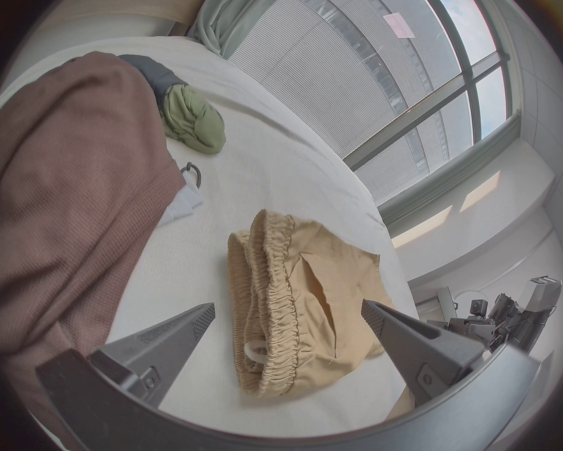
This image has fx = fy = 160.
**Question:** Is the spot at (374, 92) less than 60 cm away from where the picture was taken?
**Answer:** no

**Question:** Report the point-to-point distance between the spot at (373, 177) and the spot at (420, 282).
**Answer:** 149.2 cm

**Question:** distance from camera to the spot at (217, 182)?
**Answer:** 20.0 cm

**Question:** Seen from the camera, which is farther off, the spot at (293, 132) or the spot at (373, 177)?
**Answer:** the spot at (373, 177)

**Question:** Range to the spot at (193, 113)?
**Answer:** 17.5 cm

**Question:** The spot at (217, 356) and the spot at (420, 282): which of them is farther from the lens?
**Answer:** the spot at (420, 282)

